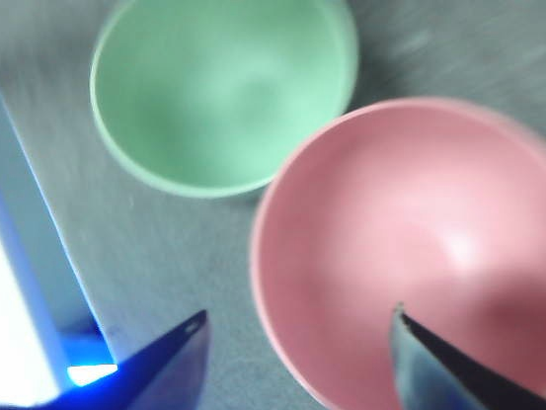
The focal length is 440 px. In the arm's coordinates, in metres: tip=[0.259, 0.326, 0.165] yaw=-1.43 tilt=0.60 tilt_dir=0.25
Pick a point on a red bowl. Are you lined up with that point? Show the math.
Red bowl: pixel (429, 205)
Spot straight below the gripper: (312, 328)
Error right in the picture ≈ 0.066 m
Error up in the picture ≈ 0.071 m
Picture right, in the arm's axes = (cos(yaw), sin(yaw)) = (cos(-1.43), sin(-1.43)) = (0.140, -0.990)
Picture up, in the arm's axes = (-sin(yaw), cos(yaw)) = (0.990, 0.140)
Move = error right × picture right + error up × picture up = 0.066 × (0.140, -0.990) + 0.071 × (0.990, 0.140) = (0.080, -0.055) m
Target = tip + move = (0.259, 0.326) + (0.080, -0.055) = (0.339, 0.271) m
Length of the move = √(0.080² + (-0.055)²) = 0.097 m
Lined up (within 0.02 m)? 0.097 ≥ 0.02, so no
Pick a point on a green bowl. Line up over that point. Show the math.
Green bowl: pixel (208, 88)
Spot straight below the gripper: (312, 328)
Error right in the picture ≈ -0.073 m
Error up in the picture ≈ 0.160 m
Picture right, in the arm's axes = (cos(yaw), sin(yaw)) = (cos(-1.43), sin(-1.43)) = (0.140, -0.990)
Picture up, in the arm's axes = (-sin(yaw), cos(yaw)) = (0.990, 0.140)
Move = error right × picture right + error up × picture up = -0.073 × (0.140, -0.990) + 0.160 × (0.990, 0.140) = (0.148, 0.095) m
Target = tip + move = (0.259, 0.326) + (0.148, 0.095) = (0.407, 0.421) m
Length of the move = √(0.148² + 0.095²) = 0.176 m
Lined up before moving (within 0.02 m)? 0.176 ≥ 0.02, so no
